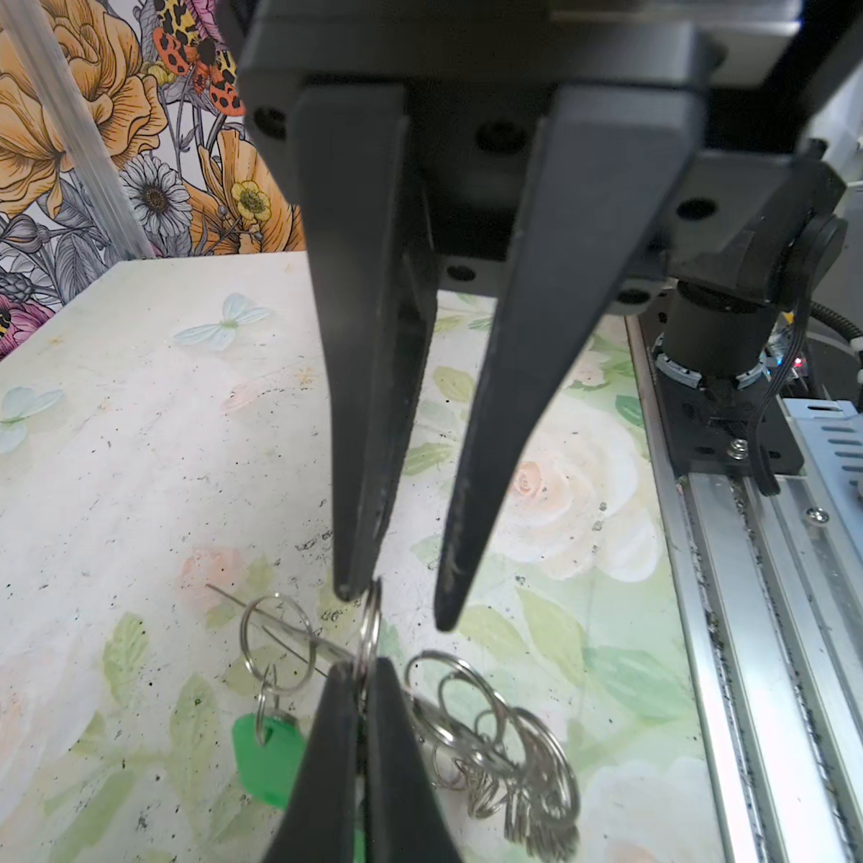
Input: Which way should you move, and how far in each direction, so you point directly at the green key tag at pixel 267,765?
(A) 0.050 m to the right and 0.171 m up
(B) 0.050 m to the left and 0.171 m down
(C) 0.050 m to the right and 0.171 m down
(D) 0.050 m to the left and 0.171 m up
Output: B
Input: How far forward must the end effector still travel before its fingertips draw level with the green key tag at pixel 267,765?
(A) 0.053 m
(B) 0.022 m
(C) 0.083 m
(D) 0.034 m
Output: C
